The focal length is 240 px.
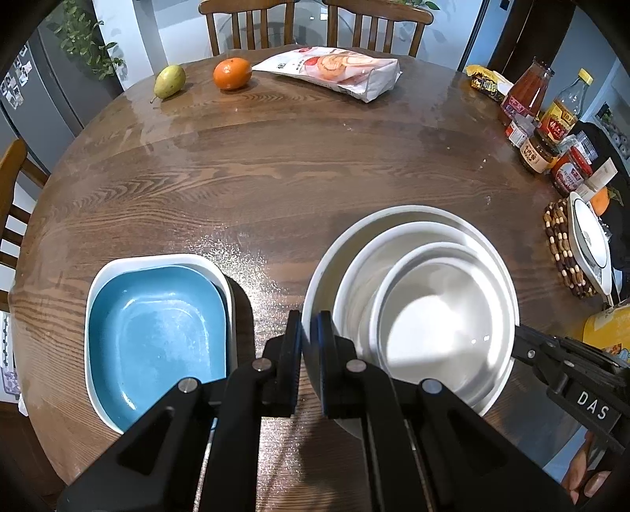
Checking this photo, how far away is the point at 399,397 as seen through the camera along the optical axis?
67mm

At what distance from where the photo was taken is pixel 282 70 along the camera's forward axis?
0.292 m

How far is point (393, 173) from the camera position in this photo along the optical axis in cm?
23.5

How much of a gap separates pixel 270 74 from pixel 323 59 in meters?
0.108

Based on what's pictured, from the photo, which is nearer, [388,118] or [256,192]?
[256,192]

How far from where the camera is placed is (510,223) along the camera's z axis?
0.731 ft

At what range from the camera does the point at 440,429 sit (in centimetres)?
4.7

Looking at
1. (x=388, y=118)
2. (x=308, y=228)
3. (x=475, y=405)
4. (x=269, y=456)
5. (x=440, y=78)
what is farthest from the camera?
(x=440, y=78)

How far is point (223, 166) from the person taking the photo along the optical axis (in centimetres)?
22.9

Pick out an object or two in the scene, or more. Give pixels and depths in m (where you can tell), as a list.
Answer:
- brown beaded trivet (561, 248)
- green pear (170, 81): 0.266 m
- orange mandarin (232, 73): 0.262 m
- white plate (589, 240)
- white printed snack bag (335, 71): 0.254 m

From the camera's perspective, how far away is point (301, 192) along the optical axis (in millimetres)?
219

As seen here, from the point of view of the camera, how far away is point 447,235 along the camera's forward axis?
12.8 cm

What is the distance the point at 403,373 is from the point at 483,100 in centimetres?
58.6

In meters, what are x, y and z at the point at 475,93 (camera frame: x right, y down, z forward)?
(0.370, -0.383, 0.370)

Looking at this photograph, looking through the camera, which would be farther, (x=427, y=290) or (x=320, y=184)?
(x=320, y=184)

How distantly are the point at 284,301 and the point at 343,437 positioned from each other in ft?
0.375

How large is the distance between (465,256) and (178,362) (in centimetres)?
20.3

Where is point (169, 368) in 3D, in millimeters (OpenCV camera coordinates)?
(-110, 82, 142)
